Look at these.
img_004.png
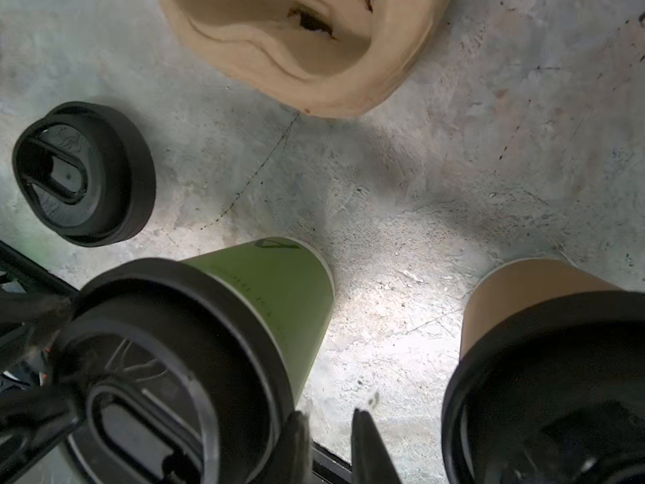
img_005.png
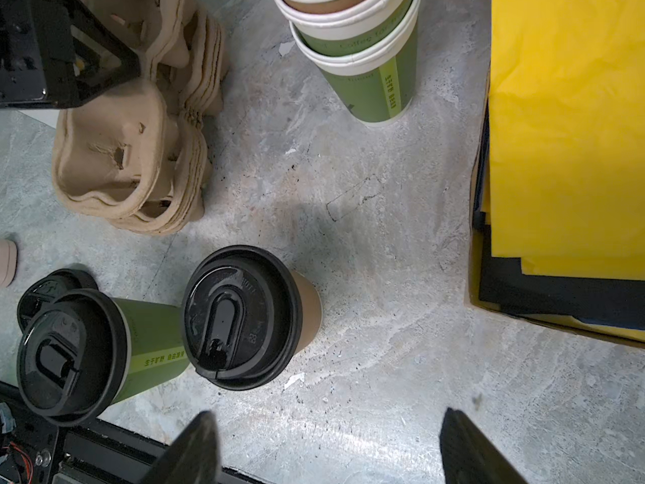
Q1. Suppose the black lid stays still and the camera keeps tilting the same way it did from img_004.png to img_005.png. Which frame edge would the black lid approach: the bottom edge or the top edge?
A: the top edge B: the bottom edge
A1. B

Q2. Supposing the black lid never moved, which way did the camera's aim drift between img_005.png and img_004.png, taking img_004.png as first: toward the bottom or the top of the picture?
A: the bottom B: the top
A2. B

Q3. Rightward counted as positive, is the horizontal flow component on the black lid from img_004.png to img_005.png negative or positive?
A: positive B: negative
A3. A

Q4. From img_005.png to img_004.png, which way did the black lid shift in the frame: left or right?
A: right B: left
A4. B

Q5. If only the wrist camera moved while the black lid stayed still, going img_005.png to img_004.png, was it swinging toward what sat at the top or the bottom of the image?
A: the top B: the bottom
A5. B

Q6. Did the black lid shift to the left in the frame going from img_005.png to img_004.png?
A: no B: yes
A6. B

